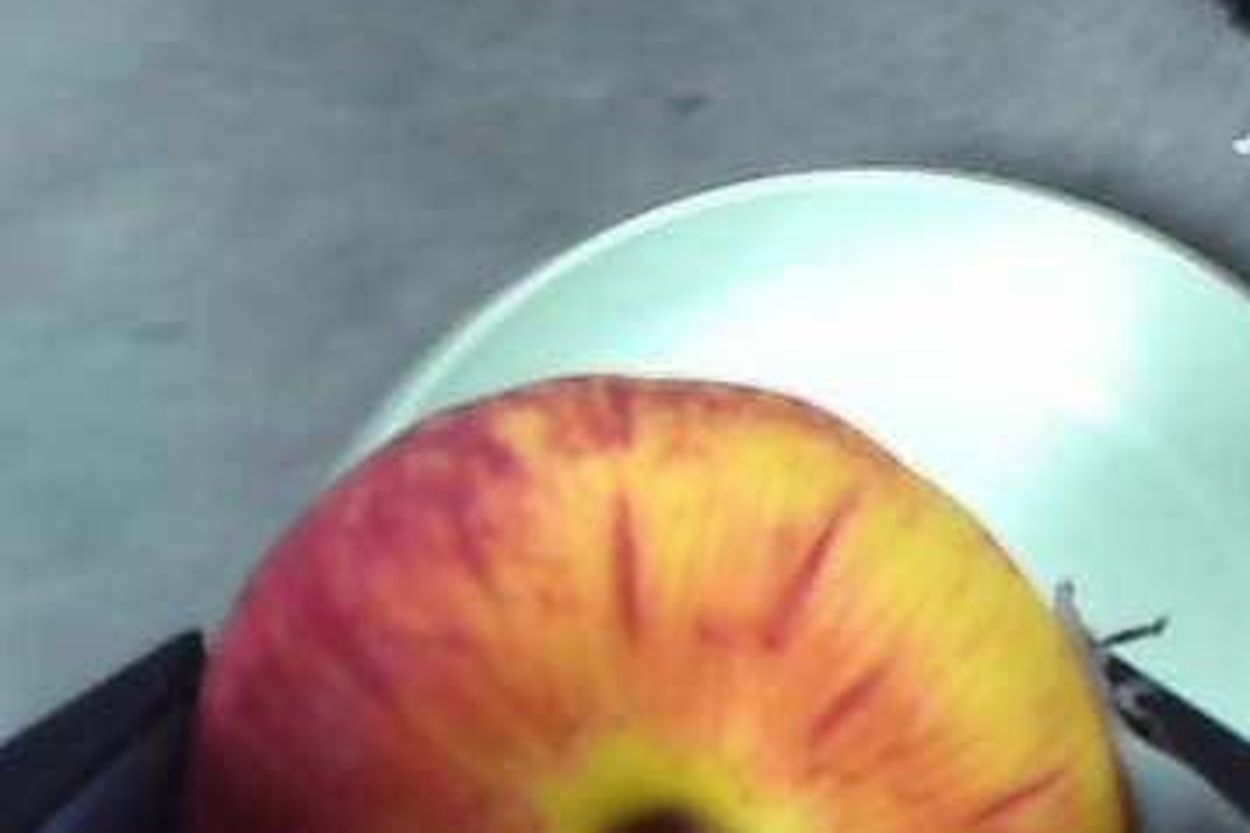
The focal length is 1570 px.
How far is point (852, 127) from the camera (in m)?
0.31
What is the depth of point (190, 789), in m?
0.11
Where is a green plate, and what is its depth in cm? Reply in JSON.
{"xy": [1164, 449], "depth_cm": 27.3}
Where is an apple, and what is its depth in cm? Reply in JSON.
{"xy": [642, 736], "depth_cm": 10.3}
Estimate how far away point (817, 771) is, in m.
0.10
